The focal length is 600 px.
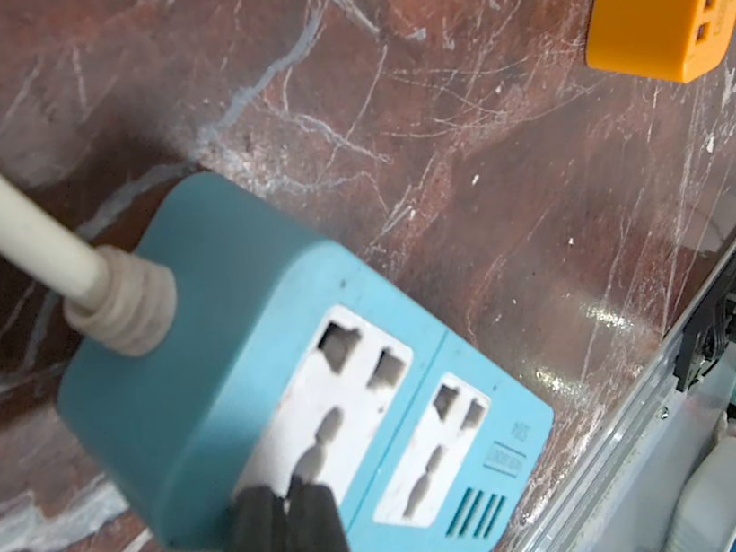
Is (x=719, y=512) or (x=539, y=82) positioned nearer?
(x=539, y=82)

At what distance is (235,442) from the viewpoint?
0.091 m

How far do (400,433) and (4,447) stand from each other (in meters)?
0.074

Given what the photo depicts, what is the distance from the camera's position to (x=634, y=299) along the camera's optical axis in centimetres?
38.0

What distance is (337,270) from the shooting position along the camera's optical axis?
3.72 inches

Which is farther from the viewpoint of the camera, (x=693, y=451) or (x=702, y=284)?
(x=693, y=451)

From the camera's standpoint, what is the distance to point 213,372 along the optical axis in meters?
0.085

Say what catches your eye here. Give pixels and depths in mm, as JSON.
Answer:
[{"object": "blue socket strip", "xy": [268, 351], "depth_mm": 89}]

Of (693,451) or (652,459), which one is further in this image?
(693,451)

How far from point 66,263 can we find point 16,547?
0.182 ft

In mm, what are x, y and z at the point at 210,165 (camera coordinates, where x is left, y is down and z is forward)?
(29, -19, 106)

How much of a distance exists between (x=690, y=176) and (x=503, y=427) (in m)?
0.273

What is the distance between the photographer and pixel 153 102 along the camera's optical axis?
9.2 cm

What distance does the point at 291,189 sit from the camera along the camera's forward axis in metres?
0.125

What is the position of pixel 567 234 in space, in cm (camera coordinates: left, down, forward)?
(-7.9, -1.8, 26.0)

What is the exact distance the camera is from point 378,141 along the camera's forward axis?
0.141m

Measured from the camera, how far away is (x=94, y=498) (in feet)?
0.378

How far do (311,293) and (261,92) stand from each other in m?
0.040
